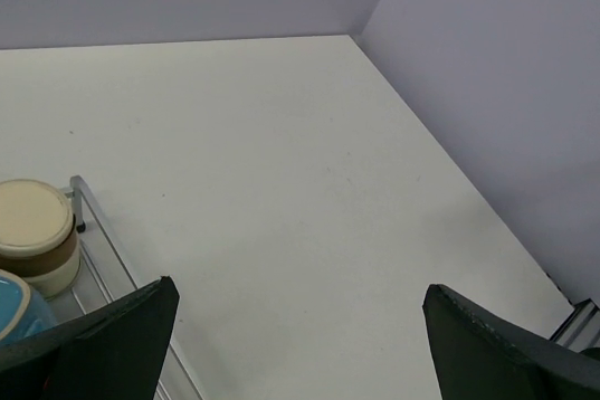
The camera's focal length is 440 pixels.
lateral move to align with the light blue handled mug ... left: 19 cm
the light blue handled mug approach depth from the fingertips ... 5 cm
